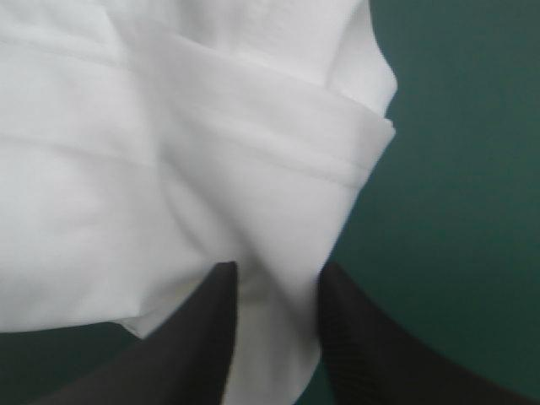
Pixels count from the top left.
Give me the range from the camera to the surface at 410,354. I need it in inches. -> Estimated at 2.9 inches.
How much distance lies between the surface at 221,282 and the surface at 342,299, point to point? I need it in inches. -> Close to 1.2 inches.
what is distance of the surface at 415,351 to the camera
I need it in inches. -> Its depth is about 3.0 inches.
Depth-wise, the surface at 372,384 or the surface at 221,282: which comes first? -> Closer: the surface at 372,384
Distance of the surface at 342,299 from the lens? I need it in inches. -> 3.7 inches, roughly.
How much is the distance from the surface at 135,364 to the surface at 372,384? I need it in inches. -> 1.5 inches or so.
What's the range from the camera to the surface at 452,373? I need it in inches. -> 2.6 inches from the camera.
